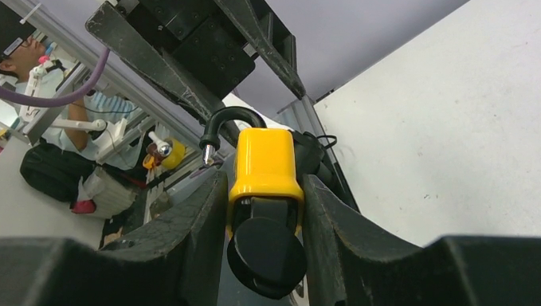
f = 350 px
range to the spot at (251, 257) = 4.2 inches
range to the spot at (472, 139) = 22.0 inches
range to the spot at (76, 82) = 35.8 inches
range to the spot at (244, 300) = 25.9 inches
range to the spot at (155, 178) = 42.9 inches
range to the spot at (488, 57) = 24.5 inches
